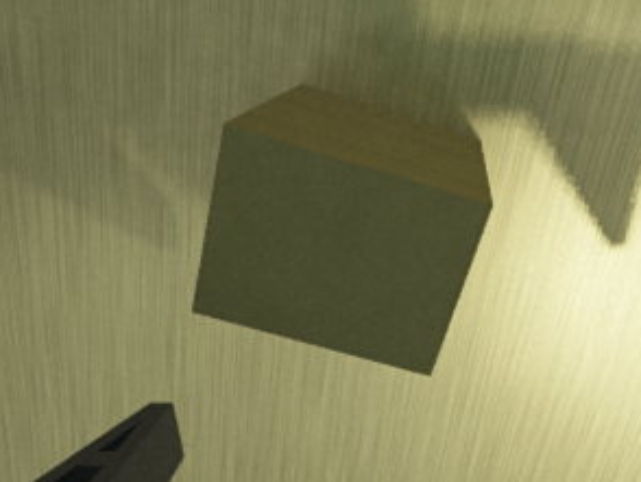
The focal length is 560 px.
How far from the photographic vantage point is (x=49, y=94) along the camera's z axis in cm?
14.2

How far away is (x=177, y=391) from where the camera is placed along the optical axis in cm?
17.0

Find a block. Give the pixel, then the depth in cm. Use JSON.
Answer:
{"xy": [343, 227], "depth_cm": 8.9}

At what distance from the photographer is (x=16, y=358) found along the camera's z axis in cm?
17.6

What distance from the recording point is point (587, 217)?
0.404 feet

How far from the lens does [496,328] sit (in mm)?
140

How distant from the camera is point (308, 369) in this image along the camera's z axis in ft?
0.52

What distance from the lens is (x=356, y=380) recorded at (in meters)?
0.16

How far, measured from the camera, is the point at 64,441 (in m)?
0.18
